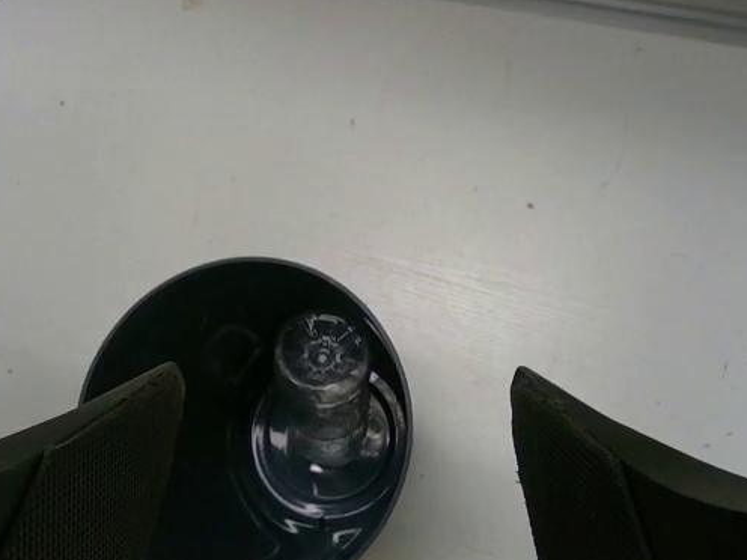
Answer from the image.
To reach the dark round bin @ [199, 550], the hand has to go left.
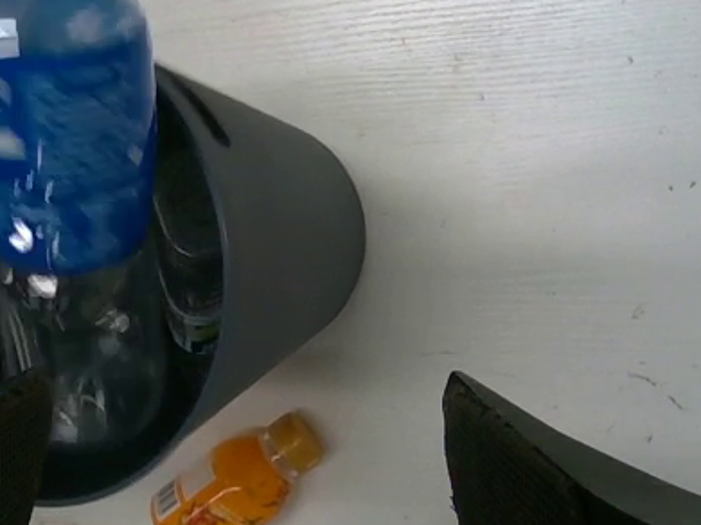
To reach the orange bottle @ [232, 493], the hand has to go left.
